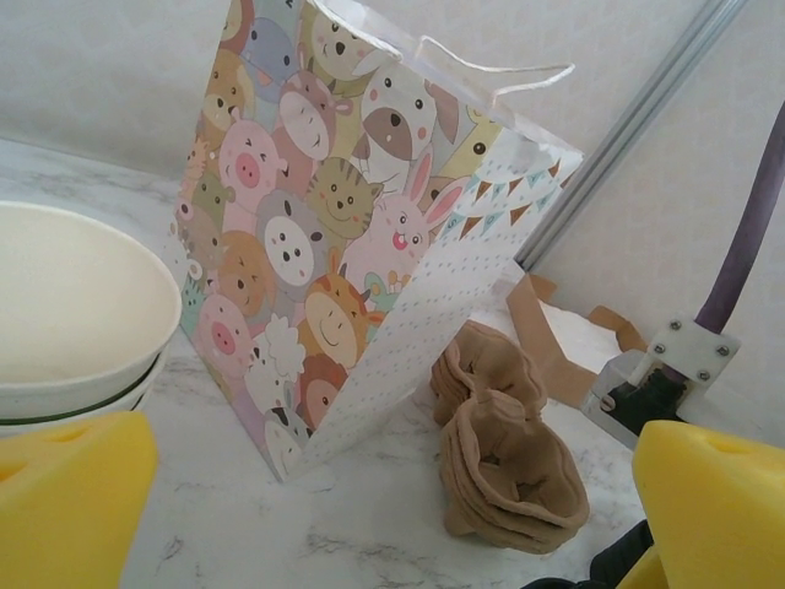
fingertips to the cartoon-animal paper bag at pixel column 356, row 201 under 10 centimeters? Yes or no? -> No.
